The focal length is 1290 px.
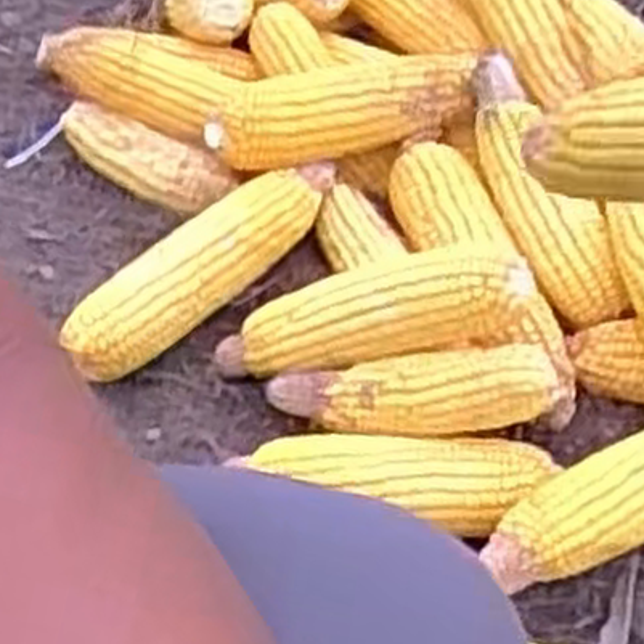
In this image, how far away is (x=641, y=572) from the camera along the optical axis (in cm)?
74.4

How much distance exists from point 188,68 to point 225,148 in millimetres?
86

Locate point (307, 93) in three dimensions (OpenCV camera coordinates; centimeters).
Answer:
(-1.0, -15.7, 87.9)

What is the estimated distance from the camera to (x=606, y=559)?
73.9cm

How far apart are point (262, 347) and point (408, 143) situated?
0.637 ft

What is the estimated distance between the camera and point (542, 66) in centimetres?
89.4

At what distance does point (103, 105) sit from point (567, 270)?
35.6cm

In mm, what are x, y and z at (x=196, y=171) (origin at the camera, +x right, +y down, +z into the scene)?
(-89, -108, 912)

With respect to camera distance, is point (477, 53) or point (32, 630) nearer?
point (32, 630)

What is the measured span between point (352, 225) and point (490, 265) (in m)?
0.166

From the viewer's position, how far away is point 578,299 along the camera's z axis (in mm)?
848

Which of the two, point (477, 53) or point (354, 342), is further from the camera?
point (477, 53)

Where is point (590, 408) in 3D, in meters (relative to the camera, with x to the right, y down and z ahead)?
(0.168, 0.054, 0.816)

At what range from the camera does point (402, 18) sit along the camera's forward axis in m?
1.001

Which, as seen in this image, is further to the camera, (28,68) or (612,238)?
(28,68)

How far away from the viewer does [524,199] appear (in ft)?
2.851

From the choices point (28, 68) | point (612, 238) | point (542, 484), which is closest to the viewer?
point (542, 484)

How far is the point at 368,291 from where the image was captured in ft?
2.576

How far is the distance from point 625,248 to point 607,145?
0.250m

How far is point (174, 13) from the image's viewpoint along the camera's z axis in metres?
0.987

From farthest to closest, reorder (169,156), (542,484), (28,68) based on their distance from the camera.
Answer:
1. (28,68)
2. (169,156)
3. (542,484)

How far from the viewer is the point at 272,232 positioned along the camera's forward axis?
85.0 cm

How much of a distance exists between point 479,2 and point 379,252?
0.218m
